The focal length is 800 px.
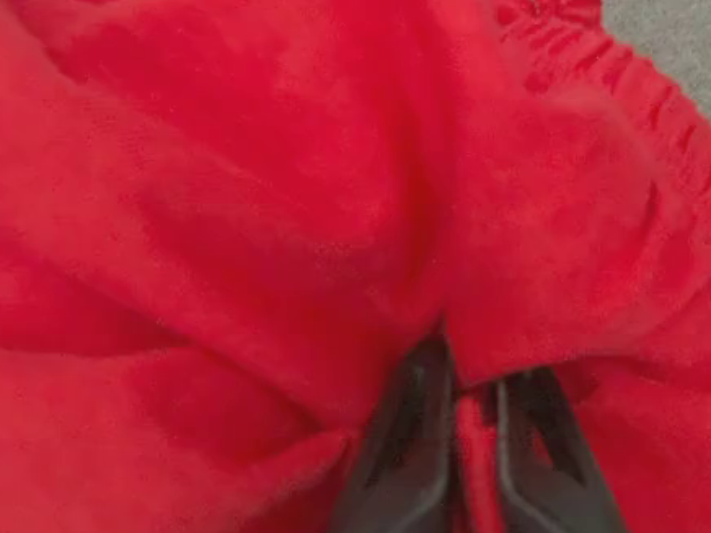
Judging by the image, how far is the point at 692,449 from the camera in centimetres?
10.2

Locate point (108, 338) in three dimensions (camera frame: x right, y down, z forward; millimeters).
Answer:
(-31, 9, 111)

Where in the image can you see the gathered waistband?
(674,155)

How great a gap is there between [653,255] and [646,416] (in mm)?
22

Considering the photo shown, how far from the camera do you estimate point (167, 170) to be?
0.107 m

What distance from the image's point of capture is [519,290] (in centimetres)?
9.7

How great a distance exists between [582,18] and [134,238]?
86 mm

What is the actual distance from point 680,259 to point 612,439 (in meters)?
0.025

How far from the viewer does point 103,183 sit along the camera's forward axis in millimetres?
106

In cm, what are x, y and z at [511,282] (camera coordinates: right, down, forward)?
(1.9, 0.2, 9.7)

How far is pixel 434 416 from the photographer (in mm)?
91

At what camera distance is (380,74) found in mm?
107

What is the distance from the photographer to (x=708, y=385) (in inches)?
4.20

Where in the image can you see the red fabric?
(462, 237)

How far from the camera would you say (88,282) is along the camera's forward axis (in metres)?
0.108
